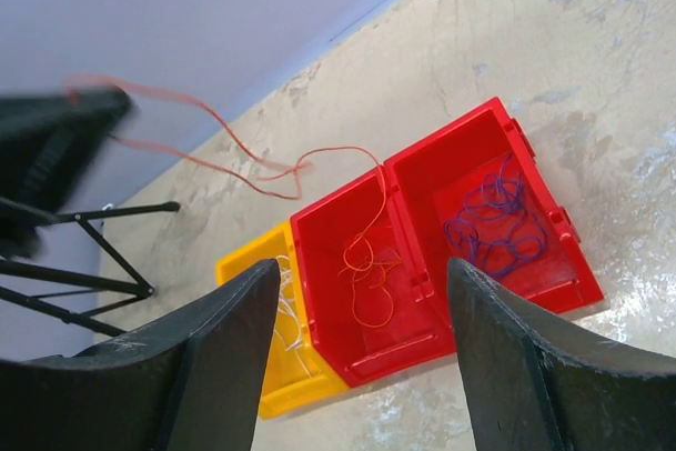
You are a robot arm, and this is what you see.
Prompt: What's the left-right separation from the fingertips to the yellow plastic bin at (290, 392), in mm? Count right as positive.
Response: -74

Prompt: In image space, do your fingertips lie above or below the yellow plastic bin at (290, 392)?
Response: above

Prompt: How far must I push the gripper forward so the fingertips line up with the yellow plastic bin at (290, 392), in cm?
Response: 6.4

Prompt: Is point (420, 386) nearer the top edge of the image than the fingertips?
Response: no

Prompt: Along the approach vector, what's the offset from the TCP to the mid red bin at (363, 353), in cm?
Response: 9.6

